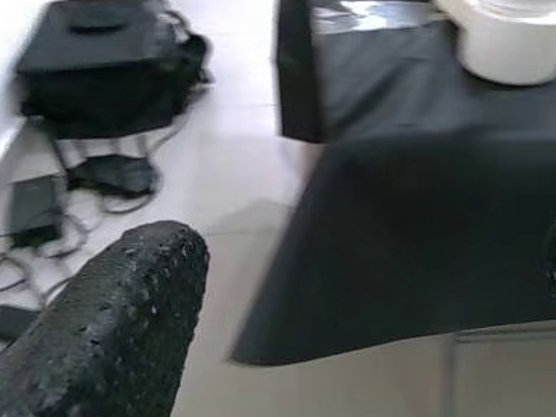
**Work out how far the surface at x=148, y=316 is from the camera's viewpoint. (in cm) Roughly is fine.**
8

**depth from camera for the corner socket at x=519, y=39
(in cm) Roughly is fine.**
26

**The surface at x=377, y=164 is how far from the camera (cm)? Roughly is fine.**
26

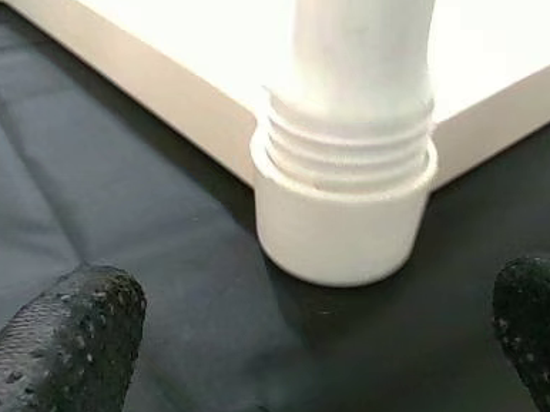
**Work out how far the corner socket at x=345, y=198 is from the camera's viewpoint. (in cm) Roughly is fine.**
15

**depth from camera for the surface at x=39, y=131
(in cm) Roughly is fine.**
24

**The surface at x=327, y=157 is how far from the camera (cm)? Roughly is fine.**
14

